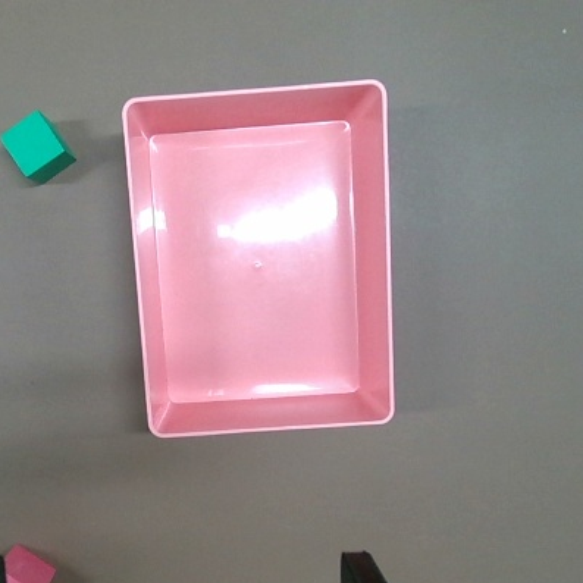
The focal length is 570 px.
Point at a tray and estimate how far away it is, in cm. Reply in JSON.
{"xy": [257, 417], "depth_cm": 59.7}
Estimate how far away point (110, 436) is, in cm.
66.1
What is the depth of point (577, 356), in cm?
63.2
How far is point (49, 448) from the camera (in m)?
0.665
